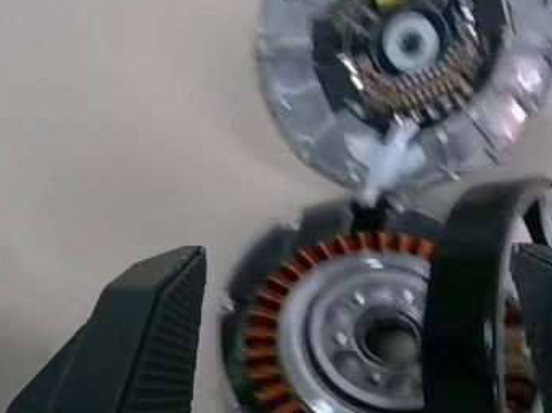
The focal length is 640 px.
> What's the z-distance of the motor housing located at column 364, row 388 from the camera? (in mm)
Estimated at 158 millimetres.
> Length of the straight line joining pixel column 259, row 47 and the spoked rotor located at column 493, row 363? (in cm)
Just about 10.7 centimetres.
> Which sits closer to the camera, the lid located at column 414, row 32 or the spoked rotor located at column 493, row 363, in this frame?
The spoked rotor, it seems.
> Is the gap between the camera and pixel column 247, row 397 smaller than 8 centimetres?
Nope
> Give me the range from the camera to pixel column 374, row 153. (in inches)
Approximately 7.5 inches.
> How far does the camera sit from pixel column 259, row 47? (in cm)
17.7 centimetres or so.
